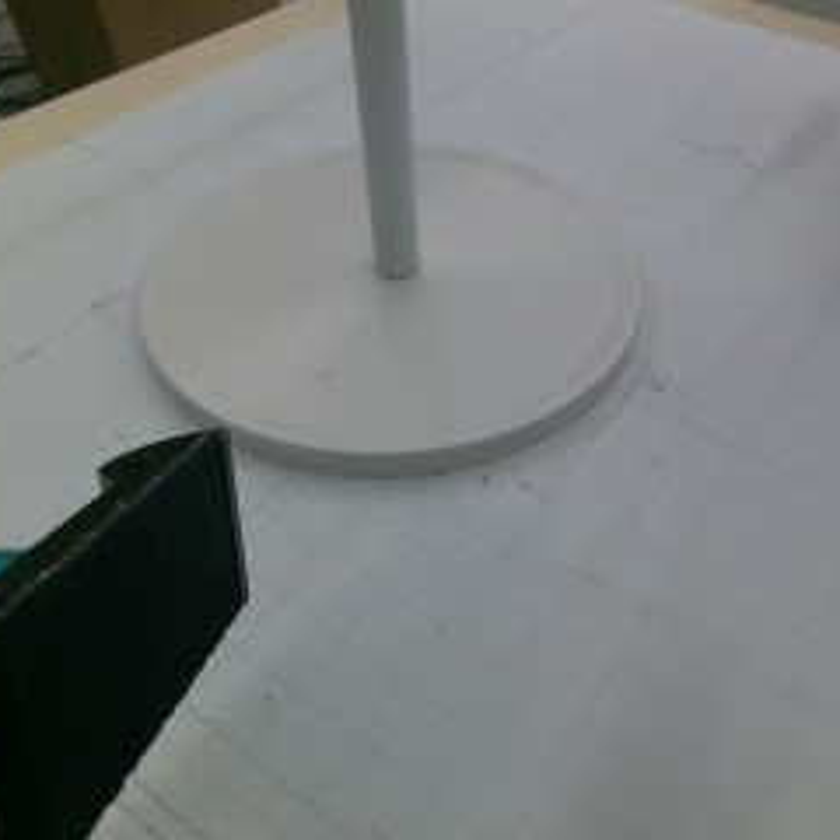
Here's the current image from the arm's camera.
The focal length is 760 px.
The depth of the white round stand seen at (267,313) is 300 millimeters.
